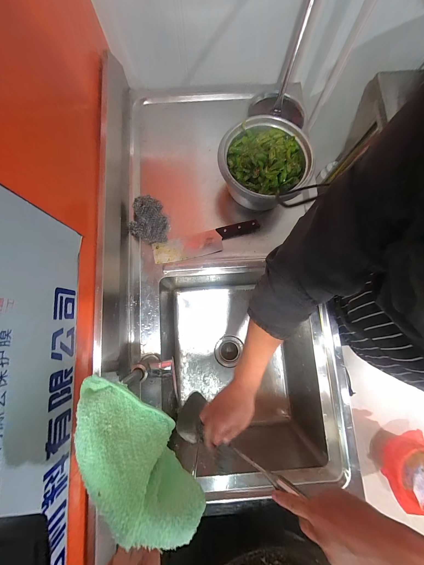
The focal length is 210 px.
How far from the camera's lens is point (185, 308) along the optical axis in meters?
0.834

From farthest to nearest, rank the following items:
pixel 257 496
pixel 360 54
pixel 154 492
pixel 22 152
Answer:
pixel 22 152
pixel 360 54
pixel 257 496
pixel 154 492

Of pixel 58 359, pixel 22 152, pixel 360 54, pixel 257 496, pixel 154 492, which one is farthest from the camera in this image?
pixel 22 152

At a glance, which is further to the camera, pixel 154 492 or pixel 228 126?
pixel 228 126

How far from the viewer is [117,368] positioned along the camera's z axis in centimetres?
53.9

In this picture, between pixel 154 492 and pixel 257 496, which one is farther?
pixel 257 496

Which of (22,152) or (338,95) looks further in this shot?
(22,152)

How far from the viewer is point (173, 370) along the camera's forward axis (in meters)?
0.502

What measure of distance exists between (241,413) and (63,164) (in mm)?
1248

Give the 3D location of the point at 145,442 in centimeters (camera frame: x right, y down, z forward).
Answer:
(-8.5, 20.5, 27.5)

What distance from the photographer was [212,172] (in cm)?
66.5

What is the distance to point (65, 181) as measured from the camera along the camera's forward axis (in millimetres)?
1061

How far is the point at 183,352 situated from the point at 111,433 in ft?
1.791

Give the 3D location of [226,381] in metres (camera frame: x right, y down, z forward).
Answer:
(0.052, 0.365, 0.788)

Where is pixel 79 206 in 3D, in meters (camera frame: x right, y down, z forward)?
(-0.741, -0.426, 1.198)

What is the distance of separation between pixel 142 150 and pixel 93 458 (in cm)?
98.7

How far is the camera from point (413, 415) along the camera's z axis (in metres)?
1.294

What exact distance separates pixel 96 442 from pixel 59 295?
24.6cm

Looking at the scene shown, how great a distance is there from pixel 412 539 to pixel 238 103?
105.6 centimetres

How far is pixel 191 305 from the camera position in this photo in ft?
2.744

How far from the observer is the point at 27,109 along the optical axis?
0.779 metres

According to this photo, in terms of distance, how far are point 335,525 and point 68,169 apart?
1.419 metres

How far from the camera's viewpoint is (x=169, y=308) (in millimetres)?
820
